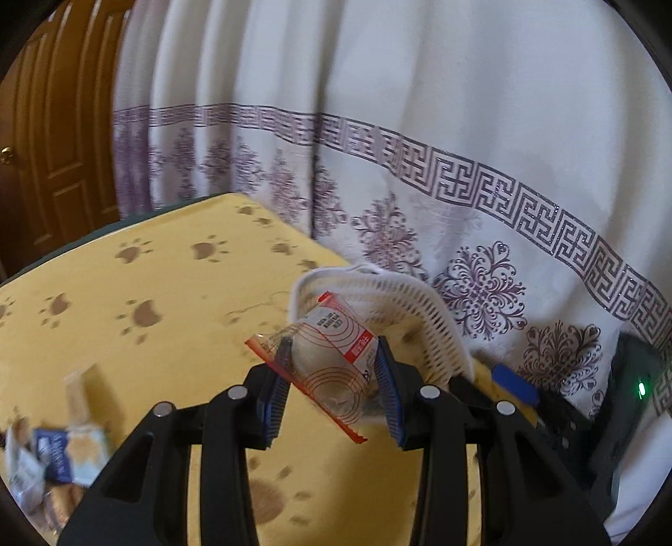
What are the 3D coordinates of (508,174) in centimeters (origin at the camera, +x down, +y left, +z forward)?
(-10.4, -17.7, 20.3)

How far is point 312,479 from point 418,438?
0.552 feet

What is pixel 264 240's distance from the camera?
410mm

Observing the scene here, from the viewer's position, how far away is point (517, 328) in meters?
0.26

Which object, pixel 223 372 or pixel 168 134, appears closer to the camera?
pixel 223 372

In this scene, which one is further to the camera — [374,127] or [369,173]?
[369,173]

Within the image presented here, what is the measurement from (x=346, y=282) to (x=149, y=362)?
0.766 ft

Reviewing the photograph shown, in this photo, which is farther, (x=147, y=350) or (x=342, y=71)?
(x=342, y=71)

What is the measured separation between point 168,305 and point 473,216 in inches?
14.46

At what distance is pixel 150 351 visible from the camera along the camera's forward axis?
0.22m

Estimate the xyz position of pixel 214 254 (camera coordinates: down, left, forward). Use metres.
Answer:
(-0.035, 0.178, 0.357)

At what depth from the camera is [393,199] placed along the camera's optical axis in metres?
0.29

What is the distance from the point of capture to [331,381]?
10.2cm

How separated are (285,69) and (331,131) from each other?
13.3cm

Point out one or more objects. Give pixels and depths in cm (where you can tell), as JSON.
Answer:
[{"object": "white slotted plastic basket", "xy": [424, 311], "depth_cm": 28.5}, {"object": "crinkly clear bun packet", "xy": [332, 357]}]

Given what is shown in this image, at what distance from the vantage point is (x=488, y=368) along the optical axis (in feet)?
0.90

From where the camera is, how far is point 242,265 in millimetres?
353

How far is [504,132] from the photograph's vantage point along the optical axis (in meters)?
0.18
